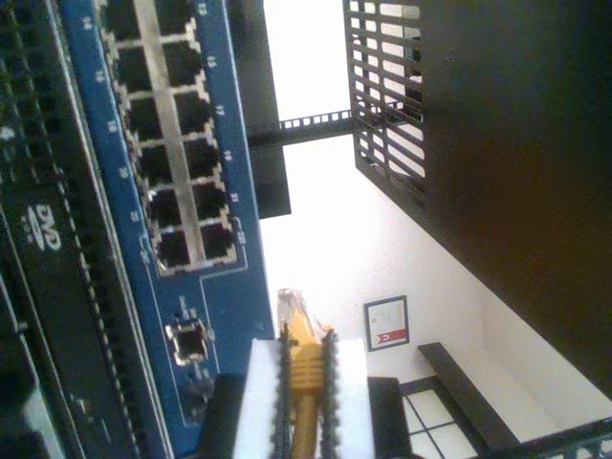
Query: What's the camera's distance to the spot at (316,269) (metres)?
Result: 3.014 metres
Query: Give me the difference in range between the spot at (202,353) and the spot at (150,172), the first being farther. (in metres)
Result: 0.026 metres
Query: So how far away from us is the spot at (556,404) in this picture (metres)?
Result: 2.777 metres
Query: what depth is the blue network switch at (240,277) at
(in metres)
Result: 0.195 metres
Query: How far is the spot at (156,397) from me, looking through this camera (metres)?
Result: 0.200 metres
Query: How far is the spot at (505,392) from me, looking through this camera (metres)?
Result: 3.045 metres
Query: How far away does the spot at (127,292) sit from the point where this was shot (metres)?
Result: 0.181 metres
